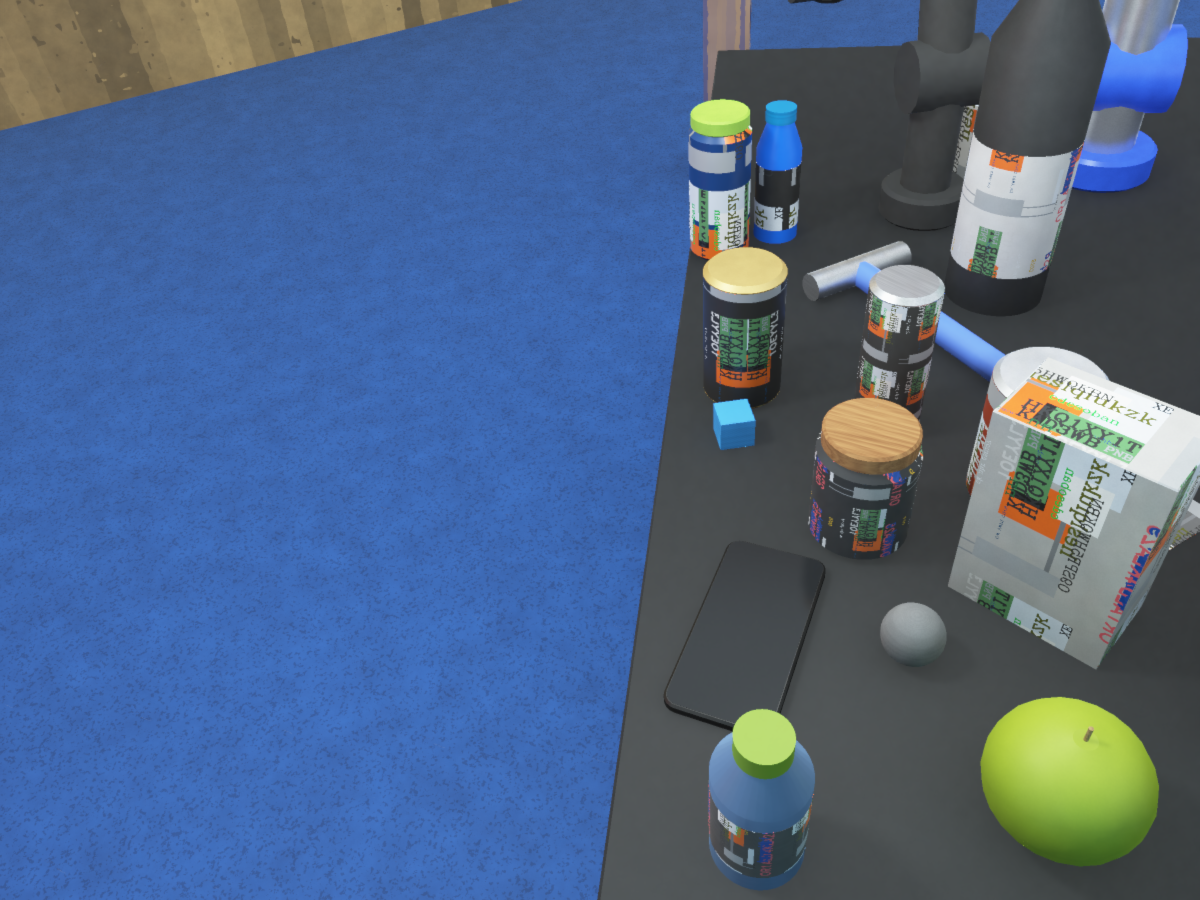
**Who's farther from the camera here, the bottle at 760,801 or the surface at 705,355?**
The surface at 705,355

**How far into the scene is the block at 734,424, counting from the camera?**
751 millimeters

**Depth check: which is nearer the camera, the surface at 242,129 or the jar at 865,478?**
The jar at 865,478

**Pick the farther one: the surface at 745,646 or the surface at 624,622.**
The surface at 624,622

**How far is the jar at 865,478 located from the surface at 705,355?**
217 millimeters

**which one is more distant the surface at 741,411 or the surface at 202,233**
The surface at 202,233

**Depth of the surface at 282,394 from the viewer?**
1955 millimeters

